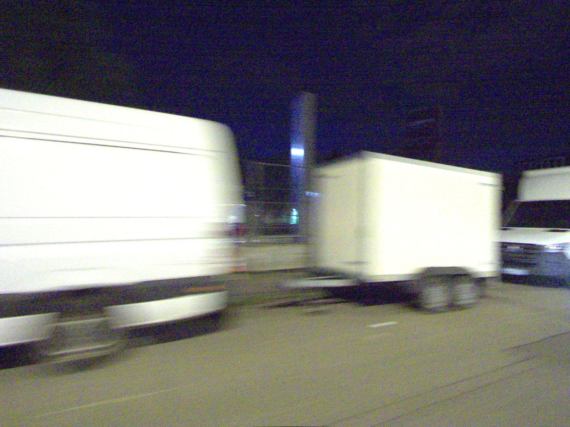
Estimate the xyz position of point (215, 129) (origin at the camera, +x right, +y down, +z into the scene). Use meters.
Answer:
(-0.81, -0.94, 4.10)

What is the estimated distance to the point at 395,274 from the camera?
548 cm

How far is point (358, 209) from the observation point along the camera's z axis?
5.48m

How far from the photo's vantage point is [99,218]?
3.51 m

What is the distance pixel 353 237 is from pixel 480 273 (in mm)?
2839

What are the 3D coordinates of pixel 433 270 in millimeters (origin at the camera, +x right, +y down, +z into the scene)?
(2404, 893, 5621)

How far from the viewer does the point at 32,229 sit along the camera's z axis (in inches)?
127

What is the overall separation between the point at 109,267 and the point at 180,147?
144 centimetres

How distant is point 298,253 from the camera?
29.9 ft

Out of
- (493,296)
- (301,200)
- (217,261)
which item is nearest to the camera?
(217,261)

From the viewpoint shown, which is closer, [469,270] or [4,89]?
[4,89]

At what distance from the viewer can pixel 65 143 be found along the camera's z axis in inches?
135

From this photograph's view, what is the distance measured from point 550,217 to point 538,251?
250 cm

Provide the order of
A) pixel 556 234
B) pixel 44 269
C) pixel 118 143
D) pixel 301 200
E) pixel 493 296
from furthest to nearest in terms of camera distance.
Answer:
pixel 301 200, pixel 556 234, pixel 493 296, pixel 118 143, pixel 44 269

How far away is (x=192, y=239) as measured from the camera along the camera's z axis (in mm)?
3915

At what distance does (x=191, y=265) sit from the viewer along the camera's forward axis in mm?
3911

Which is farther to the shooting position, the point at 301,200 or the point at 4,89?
the point at 301,200

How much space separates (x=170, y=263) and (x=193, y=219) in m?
0.53

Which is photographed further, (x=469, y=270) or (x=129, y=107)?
(x=469, y=270)

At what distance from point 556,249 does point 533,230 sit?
25.5 inches

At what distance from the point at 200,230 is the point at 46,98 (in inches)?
75.4

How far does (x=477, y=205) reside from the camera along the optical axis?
21.1 ft

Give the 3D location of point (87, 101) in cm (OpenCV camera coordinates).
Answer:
(-203, -111, 368)
